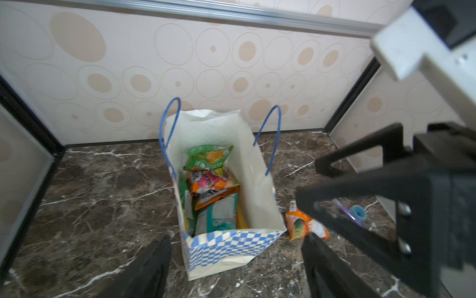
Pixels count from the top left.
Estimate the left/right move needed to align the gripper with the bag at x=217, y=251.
Left by 3.1 cm.

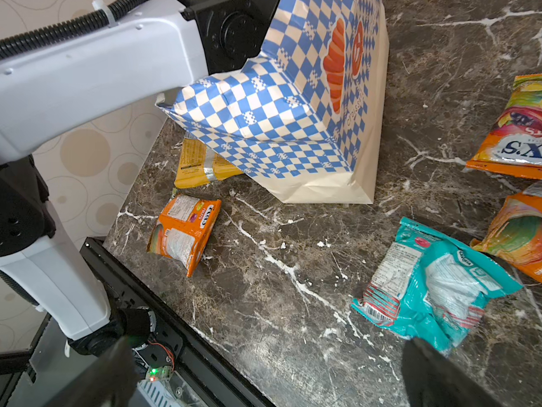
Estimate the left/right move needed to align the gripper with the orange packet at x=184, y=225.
Left by 16.0 cm.

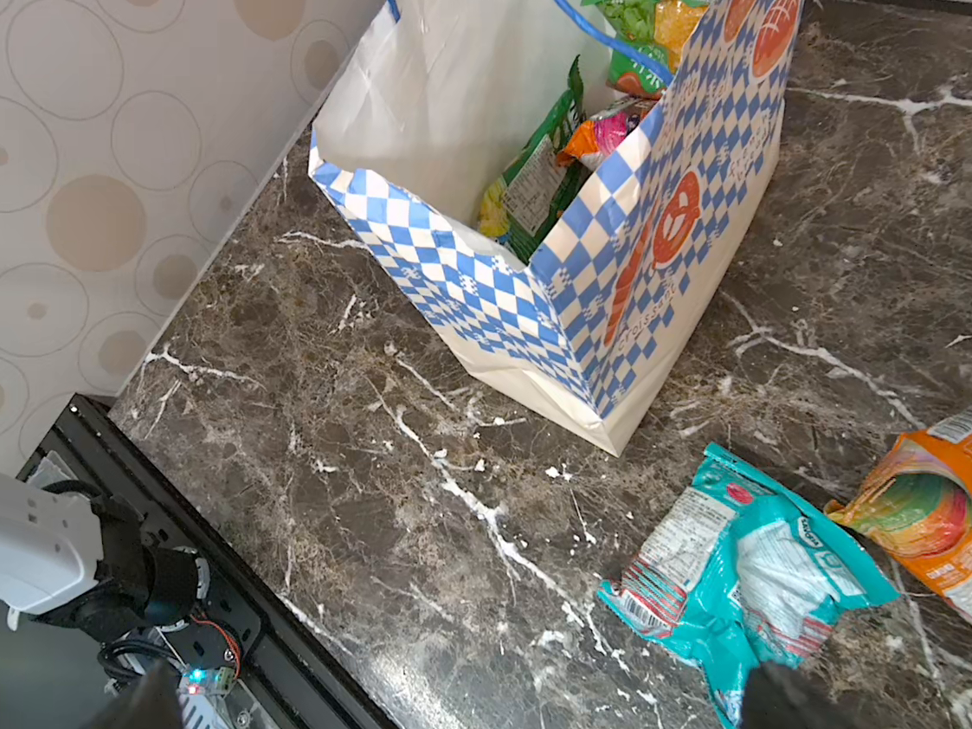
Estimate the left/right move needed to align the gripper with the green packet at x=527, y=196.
Right by 4.7 cm.

